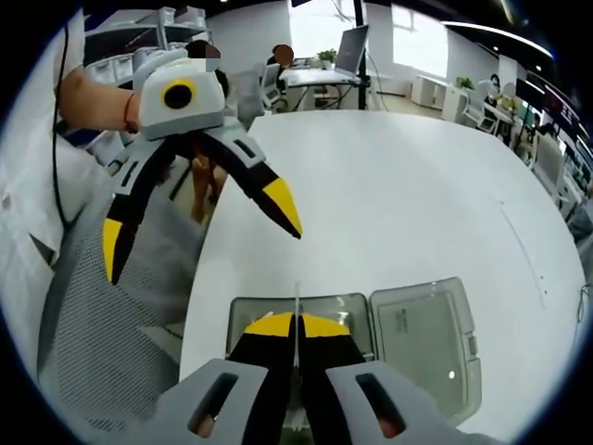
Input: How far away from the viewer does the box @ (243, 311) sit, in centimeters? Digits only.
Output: 15.8
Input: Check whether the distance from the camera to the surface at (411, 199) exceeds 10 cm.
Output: yes
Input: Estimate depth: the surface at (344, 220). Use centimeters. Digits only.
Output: 26.6
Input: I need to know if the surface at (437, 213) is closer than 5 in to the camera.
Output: no
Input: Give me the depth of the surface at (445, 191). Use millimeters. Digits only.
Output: 287
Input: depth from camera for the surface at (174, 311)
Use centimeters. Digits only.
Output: 20.1
